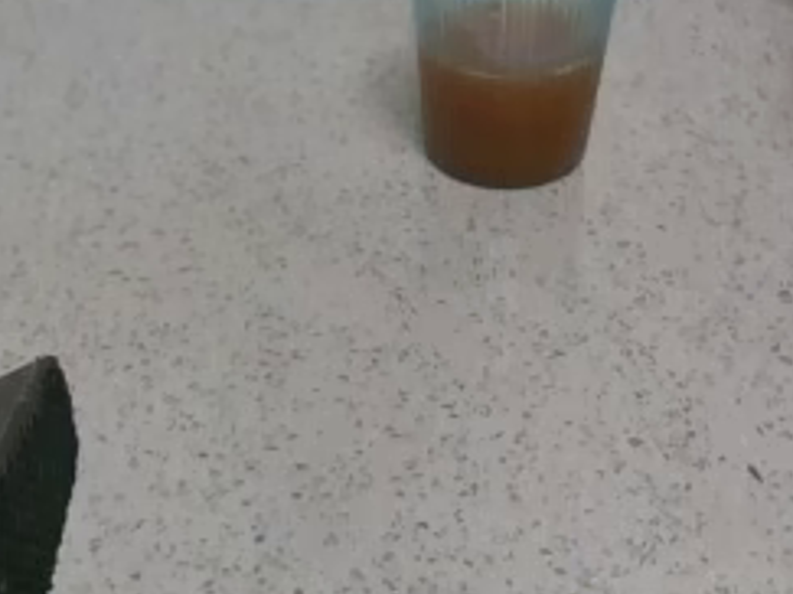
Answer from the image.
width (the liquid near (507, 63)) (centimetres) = 6.9
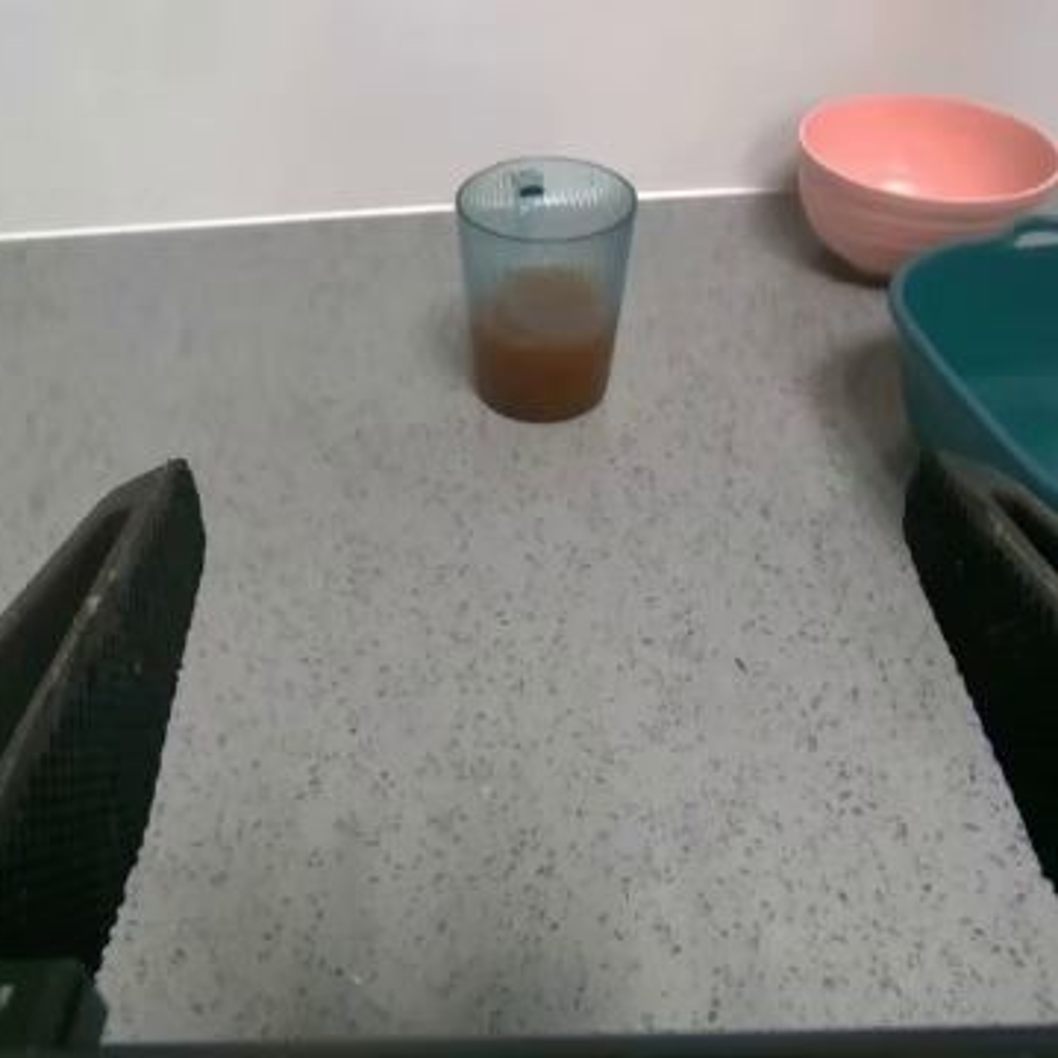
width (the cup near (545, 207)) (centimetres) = 7.2
